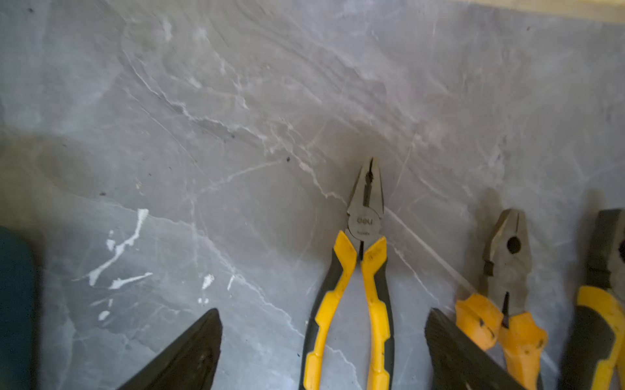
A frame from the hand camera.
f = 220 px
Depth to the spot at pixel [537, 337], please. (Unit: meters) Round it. Estimated at 0.13 meters.
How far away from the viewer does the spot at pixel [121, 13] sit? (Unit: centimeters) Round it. Maybe 20 centimeters.
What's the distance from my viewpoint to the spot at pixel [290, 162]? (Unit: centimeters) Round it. Estimated at 17 centimeters.
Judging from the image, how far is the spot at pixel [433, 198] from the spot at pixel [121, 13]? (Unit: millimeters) Roughly 308 millimeters.
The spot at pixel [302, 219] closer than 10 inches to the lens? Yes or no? yes
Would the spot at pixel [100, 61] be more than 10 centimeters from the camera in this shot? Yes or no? yes
